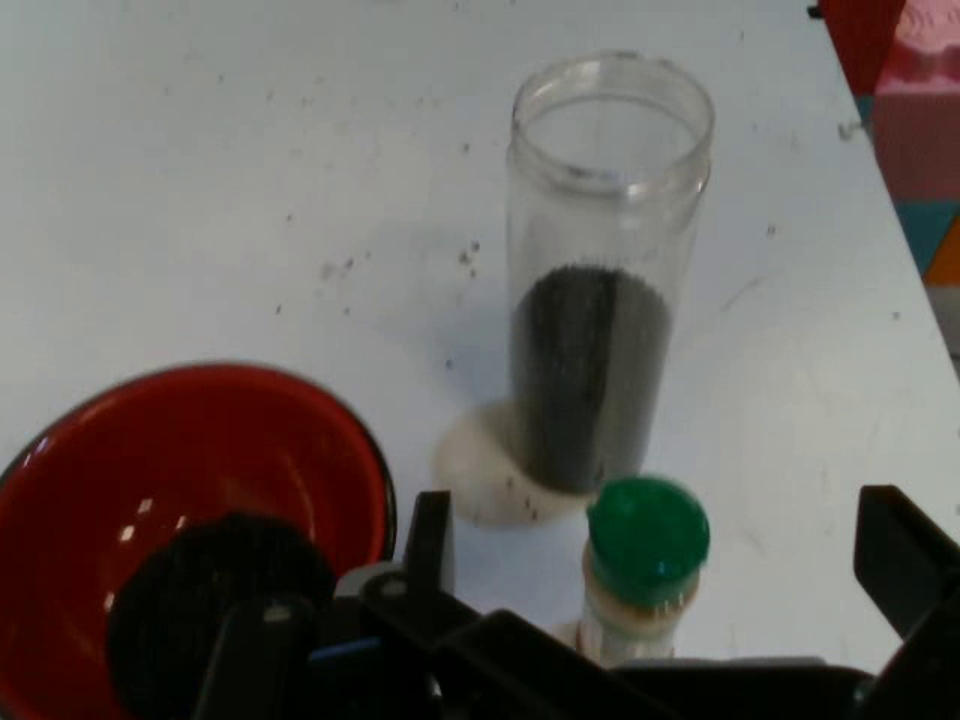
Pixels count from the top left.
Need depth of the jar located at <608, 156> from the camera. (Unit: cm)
Estimated at 30.8 cm.
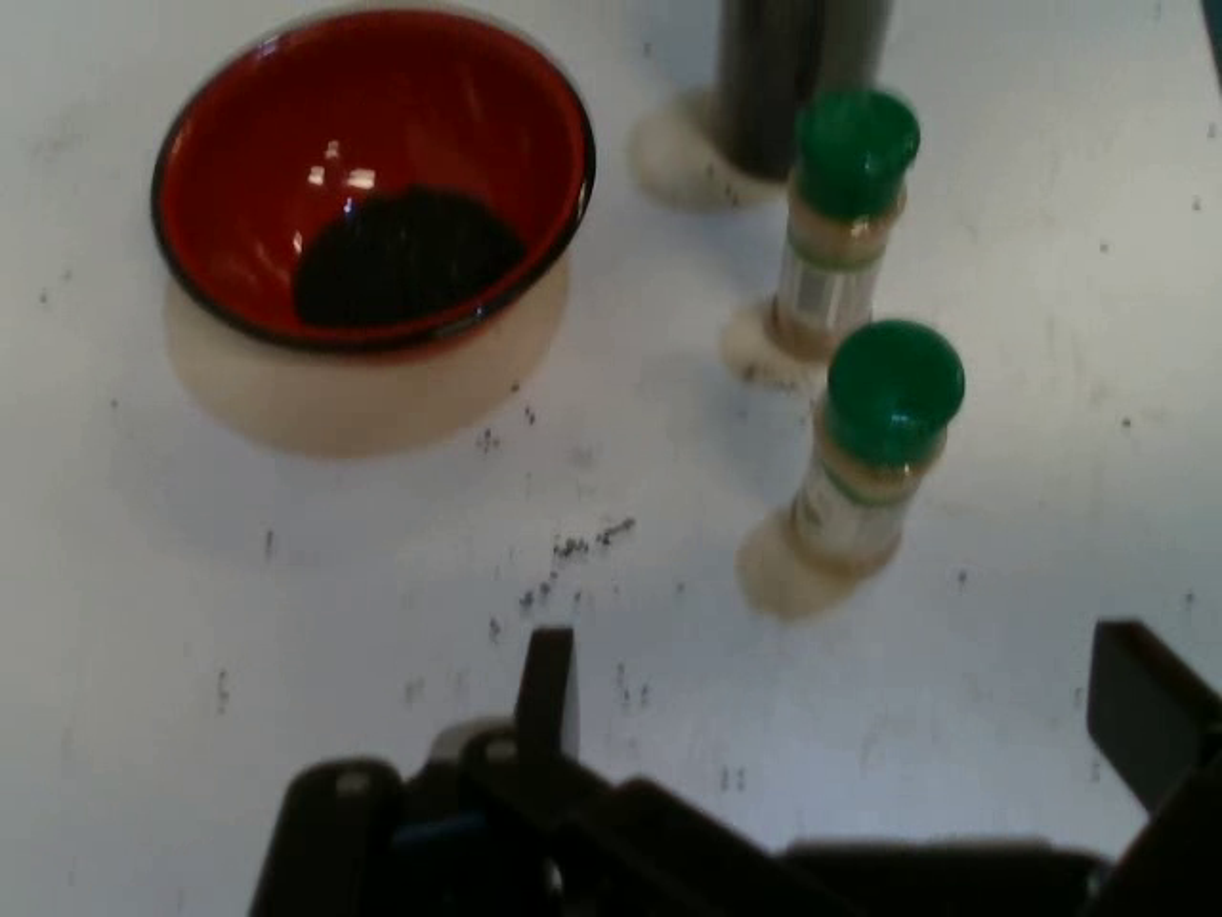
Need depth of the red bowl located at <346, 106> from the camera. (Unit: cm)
Estimated at 46.0 cm.
